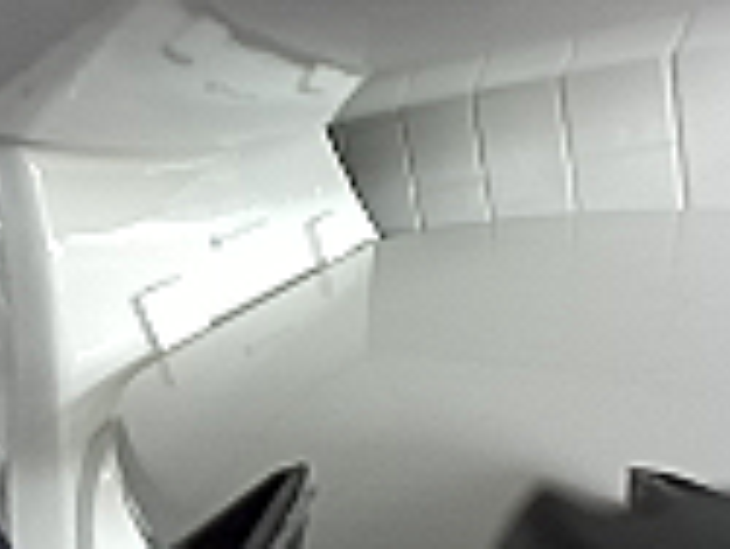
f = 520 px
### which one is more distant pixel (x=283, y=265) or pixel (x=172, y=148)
pixel (x=283, y=265)

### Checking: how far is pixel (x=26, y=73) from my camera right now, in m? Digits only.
0.208

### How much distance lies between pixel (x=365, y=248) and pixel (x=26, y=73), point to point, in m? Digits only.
0.290

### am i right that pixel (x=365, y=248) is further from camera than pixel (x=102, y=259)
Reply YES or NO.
YES

